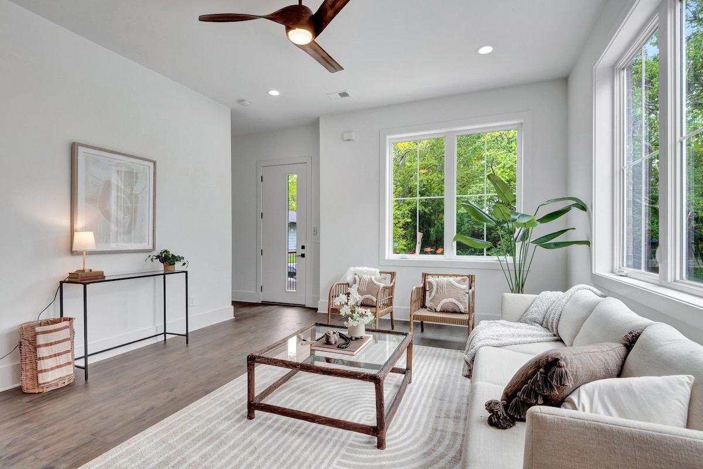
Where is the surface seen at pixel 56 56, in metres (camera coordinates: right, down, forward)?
(-2.45, -1.47, 2.90)

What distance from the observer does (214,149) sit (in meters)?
4.55

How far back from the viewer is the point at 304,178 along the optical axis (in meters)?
5.63

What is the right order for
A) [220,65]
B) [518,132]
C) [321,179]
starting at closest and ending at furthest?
[220,65], [518,132], [321,179]

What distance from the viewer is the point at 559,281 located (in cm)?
403

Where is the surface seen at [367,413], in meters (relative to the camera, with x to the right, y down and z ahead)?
(0.10, 1.13, 2.21)

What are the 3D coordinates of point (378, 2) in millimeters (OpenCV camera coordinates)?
(201, -1750, 2637)

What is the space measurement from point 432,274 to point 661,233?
2.35m

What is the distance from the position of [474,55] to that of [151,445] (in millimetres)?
3977

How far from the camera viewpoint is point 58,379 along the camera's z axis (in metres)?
2.57

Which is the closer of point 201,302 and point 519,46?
point 519,46

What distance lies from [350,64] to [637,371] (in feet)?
11.1

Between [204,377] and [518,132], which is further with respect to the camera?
[518,132]

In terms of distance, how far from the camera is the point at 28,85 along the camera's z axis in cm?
272

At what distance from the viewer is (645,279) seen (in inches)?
91.9

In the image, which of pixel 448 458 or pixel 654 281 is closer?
pixel 448 458

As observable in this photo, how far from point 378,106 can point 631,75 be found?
2.85 m

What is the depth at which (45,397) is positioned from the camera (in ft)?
7.97

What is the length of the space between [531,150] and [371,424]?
3.52m

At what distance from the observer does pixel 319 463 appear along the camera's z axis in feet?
5.68

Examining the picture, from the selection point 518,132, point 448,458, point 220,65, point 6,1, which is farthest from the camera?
point 518,132

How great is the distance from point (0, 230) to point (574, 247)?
5.07 m

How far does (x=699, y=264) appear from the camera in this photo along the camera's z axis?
1.73 m
